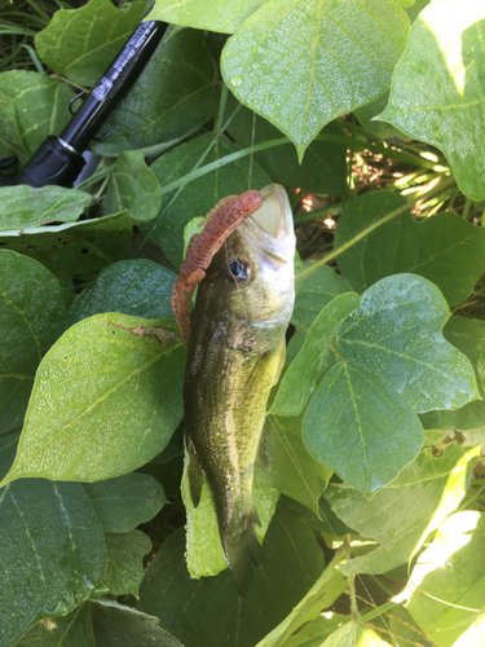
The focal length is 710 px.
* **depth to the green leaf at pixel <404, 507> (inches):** 19.5
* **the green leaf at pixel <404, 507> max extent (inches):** 4.9
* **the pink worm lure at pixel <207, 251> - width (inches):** 0.5
